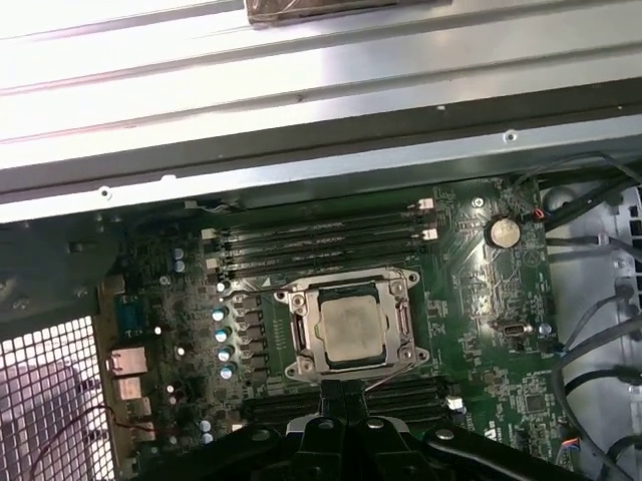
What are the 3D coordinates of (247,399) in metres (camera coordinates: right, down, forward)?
(-0.051, 0.111, 0.284)

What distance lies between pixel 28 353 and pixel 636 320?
12.58 inches

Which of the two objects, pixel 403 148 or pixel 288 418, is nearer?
pixel 403 148

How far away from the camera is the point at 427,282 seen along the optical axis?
0.918ft

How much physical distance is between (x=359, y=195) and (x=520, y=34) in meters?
0.178

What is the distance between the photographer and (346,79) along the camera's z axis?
304 mm

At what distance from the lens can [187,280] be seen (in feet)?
0.938

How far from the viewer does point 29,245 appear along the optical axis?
17.1 centimetres

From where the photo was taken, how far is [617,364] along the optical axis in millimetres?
287

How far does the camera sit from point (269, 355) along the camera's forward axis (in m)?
0.284

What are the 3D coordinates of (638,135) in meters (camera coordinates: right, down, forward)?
(0.109, -0.037, 0.134)

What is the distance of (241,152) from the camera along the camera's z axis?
132mm

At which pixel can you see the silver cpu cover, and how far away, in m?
[301, 327], 0.279 m

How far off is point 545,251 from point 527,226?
0.069 ft

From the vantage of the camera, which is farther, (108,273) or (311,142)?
(108,273)

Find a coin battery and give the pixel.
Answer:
(502,232)

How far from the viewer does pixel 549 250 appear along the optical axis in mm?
291

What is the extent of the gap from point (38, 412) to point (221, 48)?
269 mm

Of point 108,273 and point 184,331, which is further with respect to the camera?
point 184,331
